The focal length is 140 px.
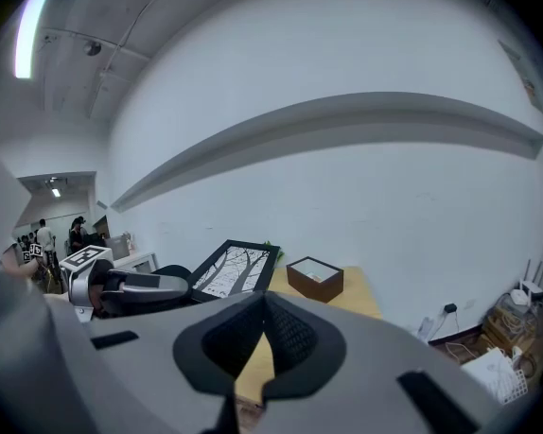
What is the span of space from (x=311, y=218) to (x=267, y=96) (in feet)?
1.983

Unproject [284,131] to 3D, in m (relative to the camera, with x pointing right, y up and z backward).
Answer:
(0.070, 0.442, -0.684)

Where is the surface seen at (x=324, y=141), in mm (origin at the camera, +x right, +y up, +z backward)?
(258, 363, -626)

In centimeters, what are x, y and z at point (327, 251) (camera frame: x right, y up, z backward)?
(28.8, -17.7, -69.5)

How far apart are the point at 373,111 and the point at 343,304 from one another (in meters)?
0.838

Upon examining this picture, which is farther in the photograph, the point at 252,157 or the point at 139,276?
the point at 252,157

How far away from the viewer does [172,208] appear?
109.4cm

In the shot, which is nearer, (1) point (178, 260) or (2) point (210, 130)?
(2) point (210, 130)

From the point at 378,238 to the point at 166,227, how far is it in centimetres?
163.7

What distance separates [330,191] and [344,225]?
17.7 cm

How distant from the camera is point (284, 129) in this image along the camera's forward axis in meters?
0.681

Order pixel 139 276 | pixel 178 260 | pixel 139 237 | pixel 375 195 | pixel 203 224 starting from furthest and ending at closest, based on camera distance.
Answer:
1. pixel 139 237
2. pixel 178 260
3. pixel 203 224
4. pixel 375 195
5. pixel 139 276

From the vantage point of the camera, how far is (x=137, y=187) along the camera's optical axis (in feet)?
3.939

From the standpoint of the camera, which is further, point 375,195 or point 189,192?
point 189,192

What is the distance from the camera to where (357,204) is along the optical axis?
61.9cm

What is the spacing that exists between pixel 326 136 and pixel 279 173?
296mm

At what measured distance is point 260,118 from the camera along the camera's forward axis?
57.5 centimetres

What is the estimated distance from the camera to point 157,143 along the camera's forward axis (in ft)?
2.774

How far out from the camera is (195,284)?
17.0cm

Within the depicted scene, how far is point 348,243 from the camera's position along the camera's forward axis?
654 millimetres

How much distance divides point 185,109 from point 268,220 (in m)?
0.892

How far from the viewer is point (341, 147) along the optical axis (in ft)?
1.984

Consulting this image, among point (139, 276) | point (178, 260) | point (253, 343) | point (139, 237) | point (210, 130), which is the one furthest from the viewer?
point (139, 237)
